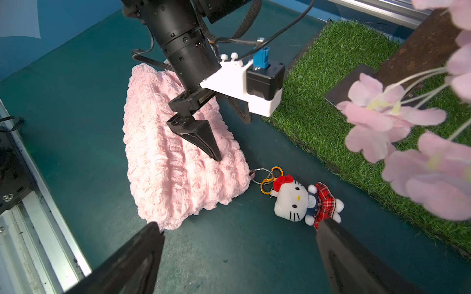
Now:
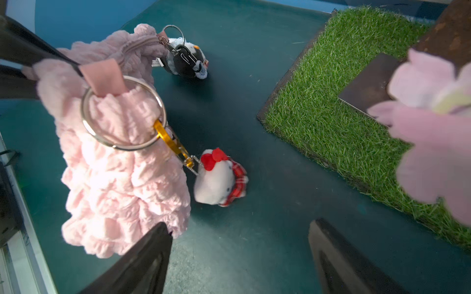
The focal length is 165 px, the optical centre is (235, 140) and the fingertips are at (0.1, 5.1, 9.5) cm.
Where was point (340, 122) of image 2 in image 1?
[323, 118]
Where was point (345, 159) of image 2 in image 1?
[323, 147]
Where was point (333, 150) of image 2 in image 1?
[315, 139]
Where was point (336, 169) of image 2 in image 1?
[316, 155]
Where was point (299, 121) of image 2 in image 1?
[290, 114]
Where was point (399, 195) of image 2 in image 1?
[360, 177]
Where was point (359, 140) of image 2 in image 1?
[337, 134]
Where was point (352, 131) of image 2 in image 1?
[332, 126]
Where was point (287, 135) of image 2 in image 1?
[279, 124]
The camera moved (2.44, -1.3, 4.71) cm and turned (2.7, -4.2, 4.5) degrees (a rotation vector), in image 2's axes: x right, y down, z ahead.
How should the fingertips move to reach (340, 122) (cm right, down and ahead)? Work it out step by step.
Match in image 1: (323, 118)
Lens distortion: small
With the camera's turn undone = (323, 118) rotated by (-2.7, 4.2, -4.5) degrees = (337, 118)
Shift in y = 118 − 122 = -4 px, too small to triangulate
Depth by eye ≈ 26.5 cm
Right of the camera ≈ 17.0 cm
Down from the camera ≈ -2.7 cm
From the fingertips = (right, down, depth) − fingertips = (17.0, -2.7, 26.5) − (0.1, 5.1, 9.5) = (16.9, -7.8, 17.0) cm
If I closed now, would that point be between the fingertips? no
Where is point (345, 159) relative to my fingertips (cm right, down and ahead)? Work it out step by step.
Match in image 1: (323, 147)
Lens distortion: small, but non-square pixels can throw off triangulation
Depth by eye ≈ 24.0 cm
Right of the camera ≈ 16.0 cm
Down from the camera ≈ 2.6 cm
From the fingertips = (right, down, depth) − fingertips = (16.0, 2.6, 24.0) − (0.1, 5.1, 9.5) = (15.9, -2.5, 14.5) cm
If I closed now, would that point be between the fingertips? no
